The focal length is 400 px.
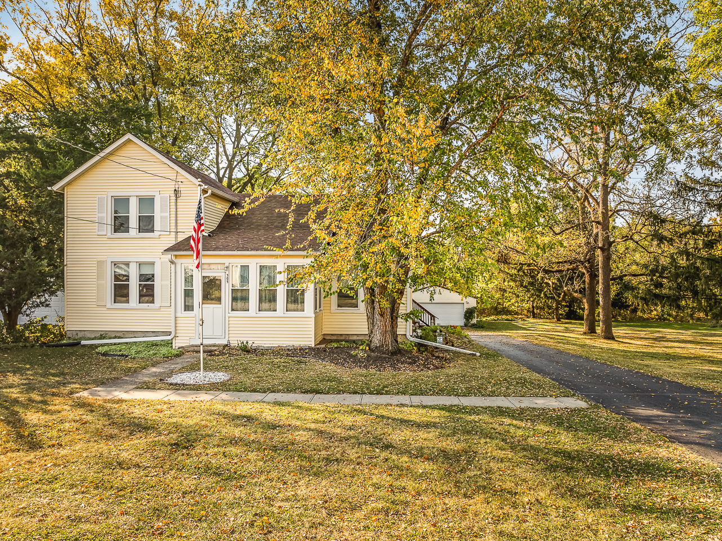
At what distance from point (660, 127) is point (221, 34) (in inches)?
608

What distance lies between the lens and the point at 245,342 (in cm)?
1364

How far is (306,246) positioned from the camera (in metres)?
13.3

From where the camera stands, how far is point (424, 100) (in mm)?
9345

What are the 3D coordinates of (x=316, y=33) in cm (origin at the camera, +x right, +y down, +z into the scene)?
(-118, -634, 1066)

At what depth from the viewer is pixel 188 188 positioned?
15863 millimetres

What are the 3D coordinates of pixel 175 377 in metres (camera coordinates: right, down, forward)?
(-4.56, 2.63, 9.80)

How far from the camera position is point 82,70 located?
22428mm

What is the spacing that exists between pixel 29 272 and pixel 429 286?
14447mm

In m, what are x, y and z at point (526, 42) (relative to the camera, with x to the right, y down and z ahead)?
(3.82, -5.27, 9.21)

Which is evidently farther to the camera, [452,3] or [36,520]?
[452,3]

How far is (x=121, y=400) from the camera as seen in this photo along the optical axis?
314 inches

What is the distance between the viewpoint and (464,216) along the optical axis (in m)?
8.78

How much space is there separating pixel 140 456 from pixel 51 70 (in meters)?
26.3

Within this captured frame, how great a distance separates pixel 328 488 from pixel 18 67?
28655 millimetres

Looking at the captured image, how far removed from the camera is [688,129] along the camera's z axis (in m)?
15.1

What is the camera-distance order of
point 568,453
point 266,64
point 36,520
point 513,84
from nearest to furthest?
point 36,520 < point 568,453 < point 513,84 < point 266,64

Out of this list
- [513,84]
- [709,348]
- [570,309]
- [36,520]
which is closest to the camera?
[36,520]

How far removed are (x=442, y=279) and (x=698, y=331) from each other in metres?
22.2

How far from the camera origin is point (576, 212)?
19649 mm

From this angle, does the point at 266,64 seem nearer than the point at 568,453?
No

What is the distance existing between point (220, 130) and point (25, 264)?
513 inches

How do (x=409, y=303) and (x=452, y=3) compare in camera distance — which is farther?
(x=409, y=303)
